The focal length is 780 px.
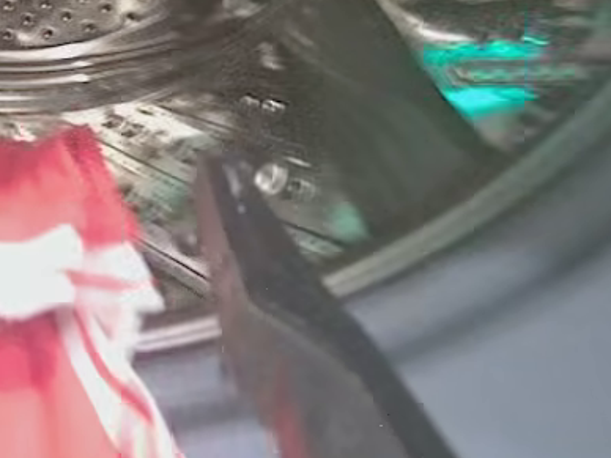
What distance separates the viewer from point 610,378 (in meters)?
0.17

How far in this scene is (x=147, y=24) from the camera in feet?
1.55

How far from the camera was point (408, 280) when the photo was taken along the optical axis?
0.20 m

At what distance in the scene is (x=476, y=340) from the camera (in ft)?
0.61
